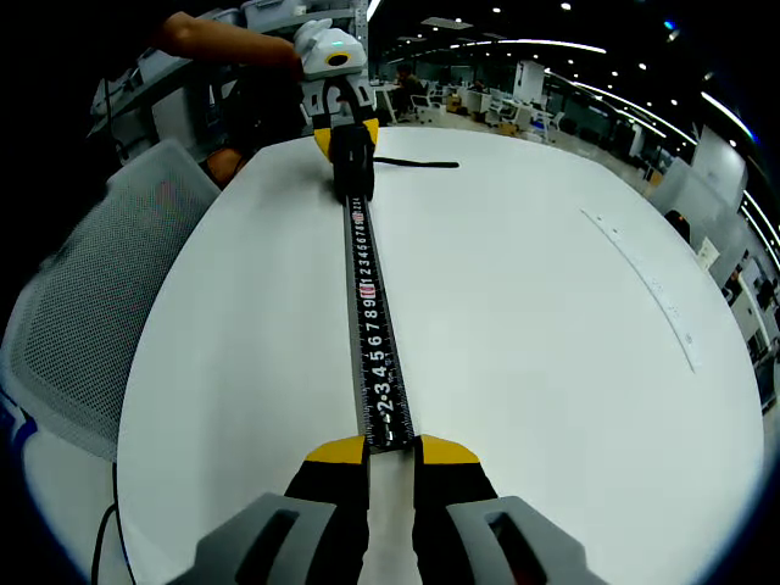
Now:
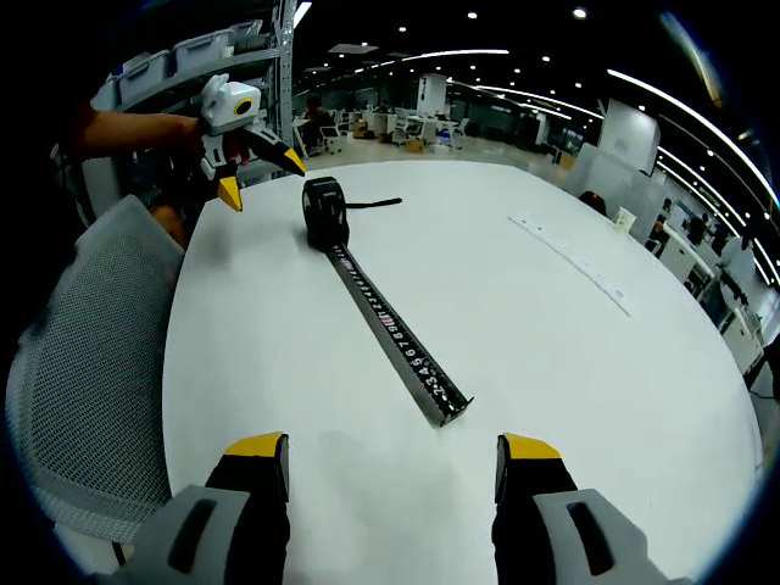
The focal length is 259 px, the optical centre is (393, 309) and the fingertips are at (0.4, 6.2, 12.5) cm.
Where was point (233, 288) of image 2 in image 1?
[244, 233]
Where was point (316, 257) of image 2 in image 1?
[332, 208]
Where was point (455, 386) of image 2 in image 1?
[408, 408]
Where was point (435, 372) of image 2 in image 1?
[393, 378]
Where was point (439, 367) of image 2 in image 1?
[400, 373]
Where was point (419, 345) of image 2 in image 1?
[391, 334]
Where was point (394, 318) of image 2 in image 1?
[378, 290]
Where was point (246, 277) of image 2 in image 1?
[261, 223]
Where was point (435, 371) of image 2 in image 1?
[393, 376]
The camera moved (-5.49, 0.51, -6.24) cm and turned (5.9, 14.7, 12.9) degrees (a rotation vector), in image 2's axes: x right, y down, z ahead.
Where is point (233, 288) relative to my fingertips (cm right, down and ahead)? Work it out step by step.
In image 1: (244, 233)
Lens distortion: too large to triangulate
Depth by eye: about 25.7 cm
Right of the camera: about -18.6 cm
Down from the camera: about -2.5 cm
Offset = (right, down, depth) - fingertips = (-18.6, -2.5, 25.7) - (0.4, 6.2, 12.5) = (-19.0, -8.7, 13.2) cm
If I closed now, would that point be between the fingertips? no
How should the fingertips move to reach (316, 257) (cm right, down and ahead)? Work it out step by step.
In image 1: (332, 208)
Lens distortion: small
Without the rotation = (332, 208) rotated by (-5.9, -14.7, -12.9) degrees = (239, 253)
Parallax in x = 239 - 316 = -77 px
Pixels from centre = 239 - 393 = -154 px
Depth = (focal length * move right - pixels from centre * move ahead) / parallax = (259 * (-5.49) - (-154) * (-6.24)) / (-77) = (-1421.91 - 960.96) / (-77) = -2382.87 / (-77) = 30.9 cm
Right of the camera: about -9.7 cm
Down from the camera: about -6.5 cm
Offset = (right, down, depth) - fingertips = (-9.7, -6.5, 30.9) - (0.4, 6.2, 12.5) = (-10.1, -12.7, 18.4) cm
If I closed now, would that point be between the fingertips? no
